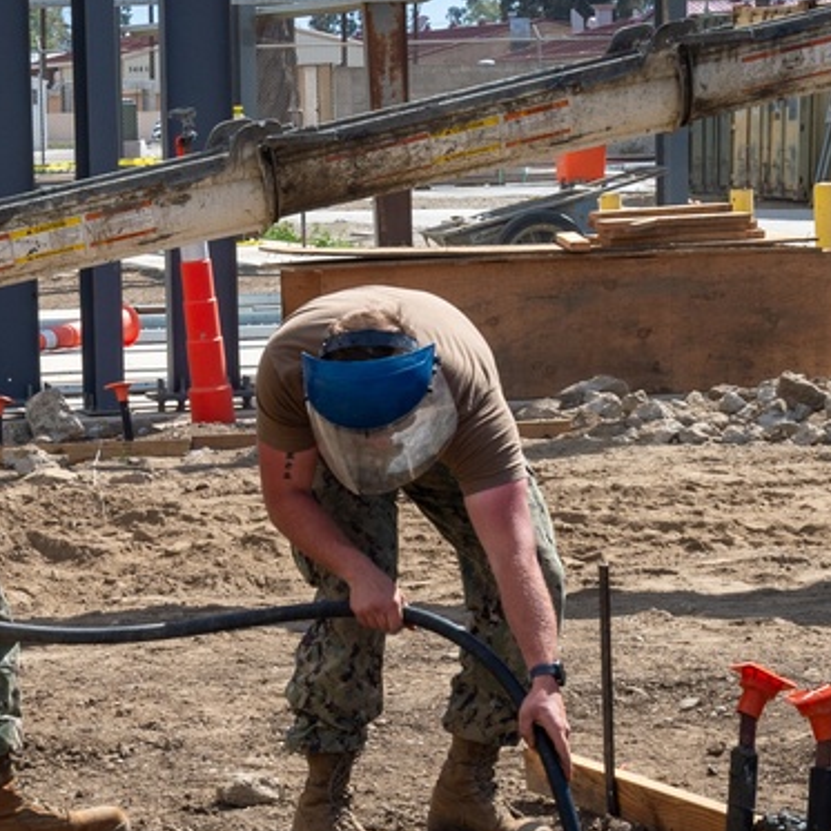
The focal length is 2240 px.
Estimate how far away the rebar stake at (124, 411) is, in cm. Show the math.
Endpoints: (116, 380), (135, 440)
True size: about 27.6 cm
Size in pixels = sqrt((135 - 116)^2 + (440 - 380)^2) = 63 px
Depth = focal length * true size / size in pixels = 2240 * 27.6 / 63 = 981.3 cm
